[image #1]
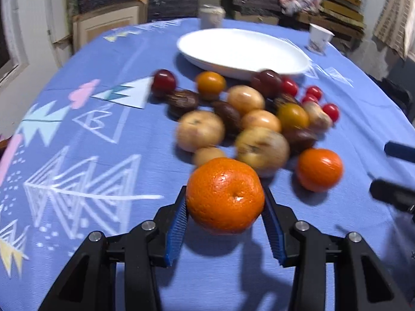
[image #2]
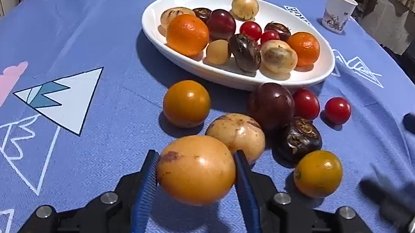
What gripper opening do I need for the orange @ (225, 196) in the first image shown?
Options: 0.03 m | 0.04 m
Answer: 0.04 m
